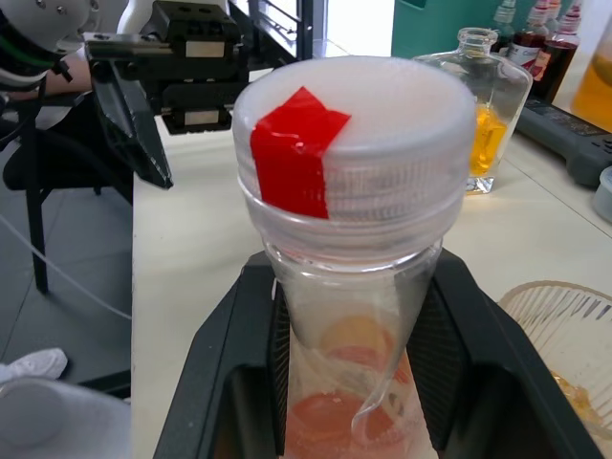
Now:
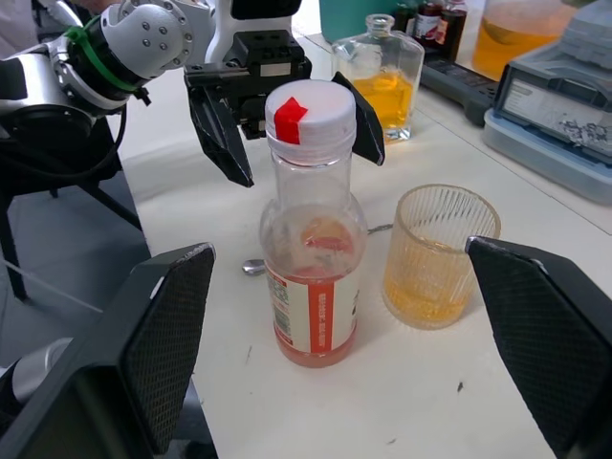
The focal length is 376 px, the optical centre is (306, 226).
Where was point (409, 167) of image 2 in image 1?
[489, 230]
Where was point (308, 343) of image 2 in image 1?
out of view
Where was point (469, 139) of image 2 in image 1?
[572, 203]
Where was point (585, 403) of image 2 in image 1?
on the gripper
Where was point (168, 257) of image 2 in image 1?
on the gripper
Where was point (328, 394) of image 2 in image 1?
out of view
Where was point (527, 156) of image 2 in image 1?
out of view
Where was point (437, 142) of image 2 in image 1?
[527, 202]
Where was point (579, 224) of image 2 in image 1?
out of view
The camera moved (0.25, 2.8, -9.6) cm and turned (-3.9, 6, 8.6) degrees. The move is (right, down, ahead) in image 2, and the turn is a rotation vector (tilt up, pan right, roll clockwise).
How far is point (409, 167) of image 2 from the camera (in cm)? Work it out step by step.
Match in image 1: (489, 230)
Lens distortion: small
With the camera's turn undone = (489, 230) rotated by (3.9, -6, -8.6) degrees = (440, 181)
Shift in x = 440 - 409 = 31 px
Pixels from centre = 440 - 306 = 134 px
Depth = (focal length * move right - pixels from centre * move ahead) / shift = (376 * 0.25 - 134 * (-9.6)) / 31 = (94 - (-1286.4)) / 31 = 1380.4 / 31 = 44.5 cm
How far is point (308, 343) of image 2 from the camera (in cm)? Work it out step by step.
Match in image 1: out of view, so can't triangulate
Depth ≈ 24.4 cm
